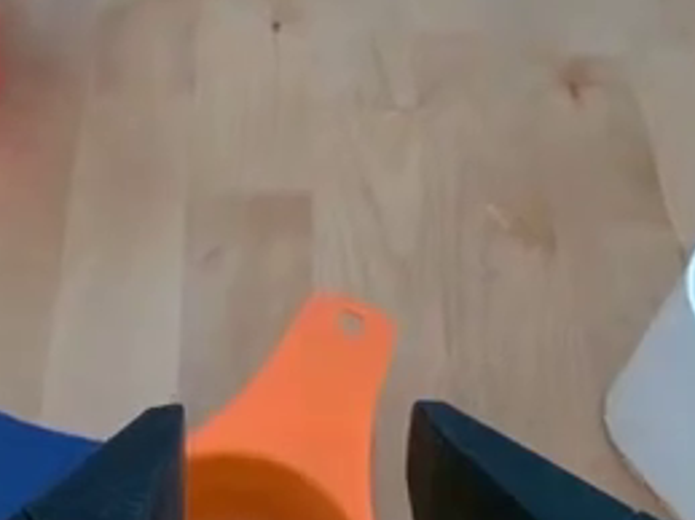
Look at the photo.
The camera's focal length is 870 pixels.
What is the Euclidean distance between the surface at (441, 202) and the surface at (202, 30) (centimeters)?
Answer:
approx. 13.2 centimeters
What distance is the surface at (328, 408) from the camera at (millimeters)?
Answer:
approx. 238 millimeters
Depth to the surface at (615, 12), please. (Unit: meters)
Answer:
approx. 0.420 meters
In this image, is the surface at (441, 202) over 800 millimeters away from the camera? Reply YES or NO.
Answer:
NO
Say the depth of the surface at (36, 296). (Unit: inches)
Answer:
approx. 11.9 inches
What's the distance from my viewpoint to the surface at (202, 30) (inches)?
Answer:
approx. 15.1 inches
